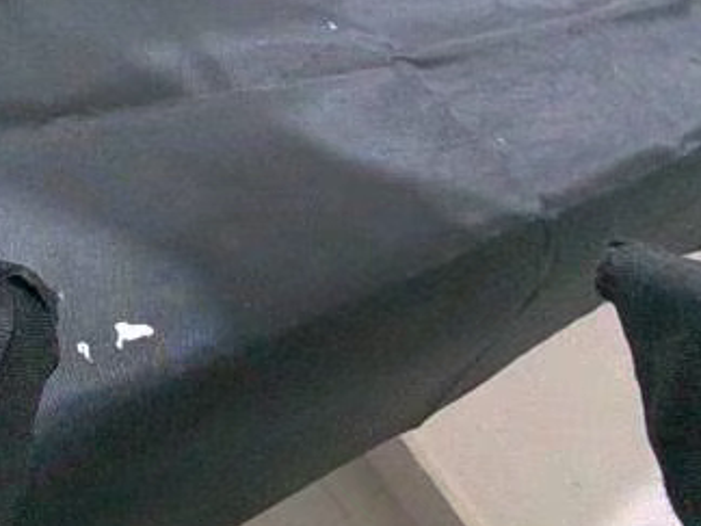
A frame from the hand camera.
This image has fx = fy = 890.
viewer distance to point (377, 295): 236 mm
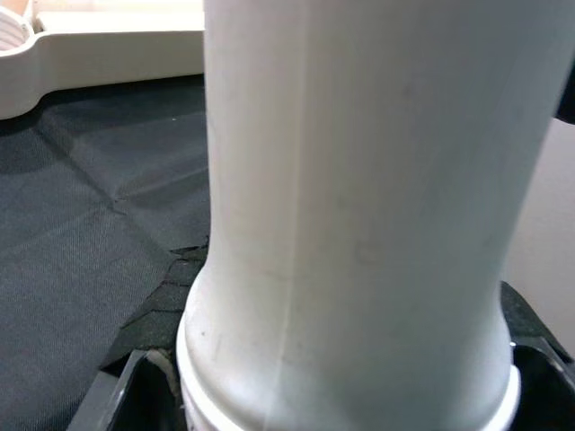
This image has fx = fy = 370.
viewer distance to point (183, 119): 238 mm
